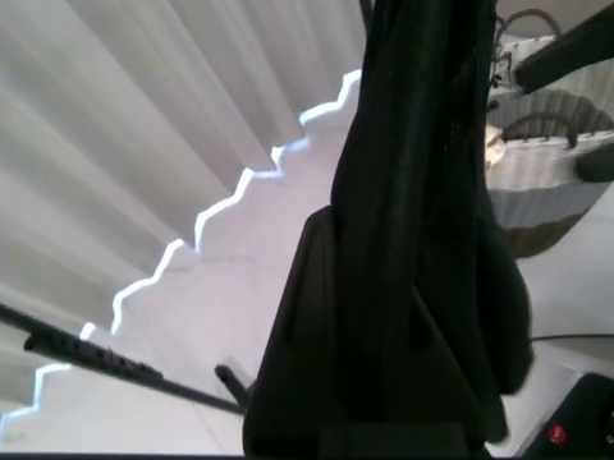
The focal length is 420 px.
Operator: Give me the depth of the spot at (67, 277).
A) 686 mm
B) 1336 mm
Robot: B
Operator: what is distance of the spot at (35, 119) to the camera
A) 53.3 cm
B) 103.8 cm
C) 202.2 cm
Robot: B
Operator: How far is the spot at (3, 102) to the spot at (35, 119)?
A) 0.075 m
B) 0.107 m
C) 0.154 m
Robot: A
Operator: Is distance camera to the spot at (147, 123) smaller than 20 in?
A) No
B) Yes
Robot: A
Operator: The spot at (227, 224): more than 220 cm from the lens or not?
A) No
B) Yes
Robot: A
